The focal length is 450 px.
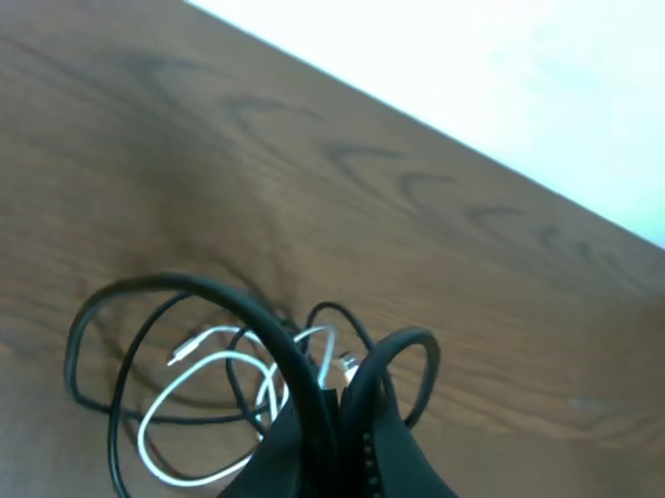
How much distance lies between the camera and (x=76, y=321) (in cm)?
29.8

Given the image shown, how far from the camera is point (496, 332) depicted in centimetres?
49.9

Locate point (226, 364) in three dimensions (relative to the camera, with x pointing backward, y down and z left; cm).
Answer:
(-33.8, 8.7, 7.9)

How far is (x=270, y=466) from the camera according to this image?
62 mm

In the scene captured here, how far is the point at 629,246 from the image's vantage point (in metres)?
0.727

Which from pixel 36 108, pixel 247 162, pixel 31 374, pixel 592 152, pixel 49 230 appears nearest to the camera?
pixel 31 374

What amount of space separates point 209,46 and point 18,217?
23.3cm

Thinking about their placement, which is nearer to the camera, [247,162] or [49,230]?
[49,230]

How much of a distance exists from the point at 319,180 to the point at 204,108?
124 millimetres

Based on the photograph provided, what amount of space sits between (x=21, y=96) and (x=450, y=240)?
41.7 centimetres

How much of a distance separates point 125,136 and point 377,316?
0.265 m

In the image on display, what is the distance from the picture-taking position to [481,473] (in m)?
0.424

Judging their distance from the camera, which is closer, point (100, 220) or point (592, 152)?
point (100, 220)

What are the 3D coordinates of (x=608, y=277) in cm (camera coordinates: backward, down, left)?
(-66.2, 4.3, -41.4)

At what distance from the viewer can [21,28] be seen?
344mm

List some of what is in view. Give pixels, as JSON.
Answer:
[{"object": "black cable", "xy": [171, 288]}]

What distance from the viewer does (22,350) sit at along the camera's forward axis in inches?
10.96

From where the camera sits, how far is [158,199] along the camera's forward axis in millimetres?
354
